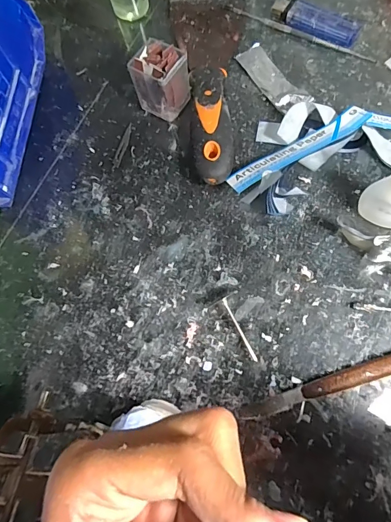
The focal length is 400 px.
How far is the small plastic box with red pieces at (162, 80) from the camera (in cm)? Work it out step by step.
Edge pixels: (159, 39), (159, 118)
True size ≈ 6.3 cm
Apparent size = 118 − 39 = 79 px
Depth = focal length × true size ÷ apparent size = 400 × 6.3 ÷ 79 = 31.9 cm
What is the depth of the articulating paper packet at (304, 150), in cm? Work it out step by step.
Edge pixels: (232, 187), (367, 111)
True size ≈ 11.7 cm
Apparent size = √((367 − 232)² + (187 − 111)²) = 155 px
Depth = focal length × true size ÷ apparent size = 400 × 11.7 ÷ 155 = 30.2 cm
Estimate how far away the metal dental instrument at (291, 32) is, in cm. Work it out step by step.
Edge pixels: (224, 4), (372, 63)
True size ≈ 14.7 cm
Apparent size = √((372 − 224)² + (63 − 4)²) = 159 px
Depth = focal length × true size ÷ apparent size = 400 × 14.7 ÷ 159 = 37.0 cm
